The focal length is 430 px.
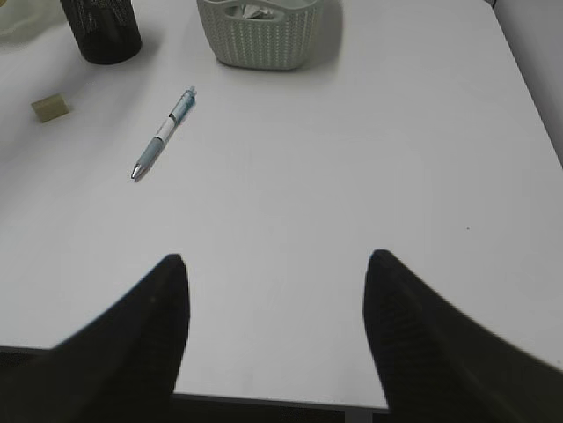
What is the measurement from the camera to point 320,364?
324 mm

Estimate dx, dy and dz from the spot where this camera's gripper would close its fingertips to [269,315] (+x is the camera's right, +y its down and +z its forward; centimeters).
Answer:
(-1.0, 7.1, 22.4)

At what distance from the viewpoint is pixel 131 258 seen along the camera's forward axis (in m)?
0.38

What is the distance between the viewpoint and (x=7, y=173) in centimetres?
43.5

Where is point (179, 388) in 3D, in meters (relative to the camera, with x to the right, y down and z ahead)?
(-0.075, 0.139, 0.313)

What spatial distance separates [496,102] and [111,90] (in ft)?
1.48

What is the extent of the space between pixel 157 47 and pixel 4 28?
0.21 m

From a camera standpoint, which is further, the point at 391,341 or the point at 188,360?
the point at 188,360

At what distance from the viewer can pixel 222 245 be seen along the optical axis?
38.5cm

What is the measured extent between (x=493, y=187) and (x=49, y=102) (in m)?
0.47

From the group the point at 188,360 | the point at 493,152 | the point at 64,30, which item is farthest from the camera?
the point at 64,30

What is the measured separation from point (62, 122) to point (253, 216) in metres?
0.25

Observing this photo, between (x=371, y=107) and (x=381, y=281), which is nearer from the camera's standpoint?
(x=381, y=281)

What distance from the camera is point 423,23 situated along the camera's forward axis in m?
0.60

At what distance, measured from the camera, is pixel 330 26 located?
600 millimetres

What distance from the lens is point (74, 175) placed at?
0.43 meters

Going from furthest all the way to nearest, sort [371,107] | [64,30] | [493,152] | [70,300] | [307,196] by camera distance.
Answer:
[64,30] → [371,107] → [493,152] → [307,196] → [70,300]

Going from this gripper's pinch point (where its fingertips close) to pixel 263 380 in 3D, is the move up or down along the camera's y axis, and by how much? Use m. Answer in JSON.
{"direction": "down", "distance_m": 0.109}

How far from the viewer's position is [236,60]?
1.740 ft

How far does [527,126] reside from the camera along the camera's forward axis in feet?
1.58

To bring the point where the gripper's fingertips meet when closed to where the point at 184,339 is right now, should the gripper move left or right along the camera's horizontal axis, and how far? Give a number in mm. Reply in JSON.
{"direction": "left", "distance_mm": 25}

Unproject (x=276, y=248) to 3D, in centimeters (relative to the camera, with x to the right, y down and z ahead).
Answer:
(-0.6, 4.8, 38.3)

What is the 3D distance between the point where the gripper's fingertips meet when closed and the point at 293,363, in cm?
22.6

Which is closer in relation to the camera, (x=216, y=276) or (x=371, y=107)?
(x=216, y=276)

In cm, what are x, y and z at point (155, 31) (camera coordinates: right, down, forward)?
(-17.4, -22.2, 59.0)

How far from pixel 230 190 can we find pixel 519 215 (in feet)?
0.90

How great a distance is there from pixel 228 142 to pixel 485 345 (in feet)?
1.34
